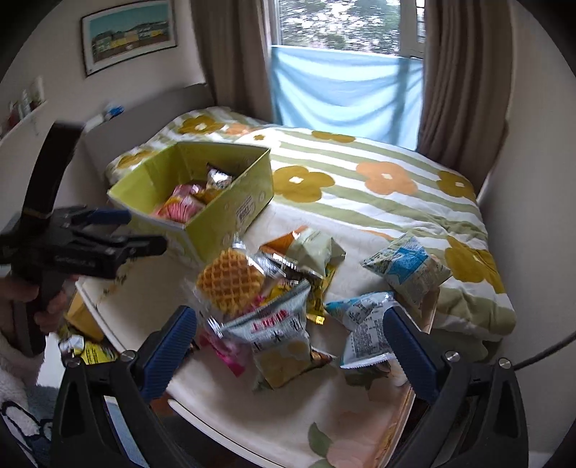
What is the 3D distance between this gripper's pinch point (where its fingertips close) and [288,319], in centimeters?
10.2

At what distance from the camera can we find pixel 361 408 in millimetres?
216

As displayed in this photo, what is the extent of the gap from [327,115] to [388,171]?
78.7 centimetres

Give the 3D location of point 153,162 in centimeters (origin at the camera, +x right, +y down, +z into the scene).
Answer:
(-34.6, -21.7, 46.2)

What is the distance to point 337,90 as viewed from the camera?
1.22 meters

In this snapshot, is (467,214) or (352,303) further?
(467,214)

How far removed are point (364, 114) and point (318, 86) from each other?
378 millimetres

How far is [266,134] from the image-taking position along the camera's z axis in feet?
3.90

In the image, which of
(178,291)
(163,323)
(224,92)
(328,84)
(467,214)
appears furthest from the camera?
(224,92)

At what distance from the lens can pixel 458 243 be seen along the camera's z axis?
0.56 metres

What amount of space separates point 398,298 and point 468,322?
31.5 centimetres

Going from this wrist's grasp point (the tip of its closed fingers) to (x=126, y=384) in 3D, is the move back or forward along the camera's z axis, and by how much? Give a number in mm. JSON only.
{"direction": "back", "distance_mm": 80}

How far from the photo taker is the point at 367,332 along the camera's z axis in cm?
21.9

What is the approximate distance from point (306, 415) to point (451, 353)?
232mm

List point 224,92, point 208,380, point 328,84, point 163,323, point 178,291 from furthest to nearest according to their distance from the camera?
1. point 224,92
2. point 328,84
3. point 178,291
4. point 163,323
5. point 208,380

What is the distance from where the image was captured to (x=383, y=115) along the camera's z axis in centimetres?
120.0

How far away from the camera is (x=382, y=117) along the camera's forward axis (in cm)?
121.2

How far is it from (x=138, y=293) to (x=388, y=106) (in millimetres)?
1595

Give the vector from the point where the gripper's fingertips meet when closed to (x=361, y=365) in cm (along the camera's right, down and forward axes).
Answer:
(7.6, 8.8, 7.0)

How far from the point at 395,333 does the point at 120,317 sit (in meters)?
0.43

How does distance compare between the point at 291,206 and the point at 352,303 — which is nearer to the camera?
the point at 352,303

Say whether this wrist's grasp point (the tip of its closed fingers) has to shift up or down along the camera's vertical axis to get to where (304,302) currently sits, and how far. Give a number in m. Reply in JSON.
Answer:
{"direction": "down", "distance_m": 0.026}

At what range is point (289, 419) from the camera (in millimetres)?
215

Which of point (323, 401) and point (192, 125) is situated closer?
point (323, 401)

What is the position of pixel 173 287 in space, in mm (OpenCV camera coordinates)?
(-208, 74, 357)

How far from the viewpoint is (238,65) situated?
4.102 feet

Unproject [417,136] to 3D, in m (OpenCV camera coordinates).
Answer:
(0.808, -0.691, 1.093)
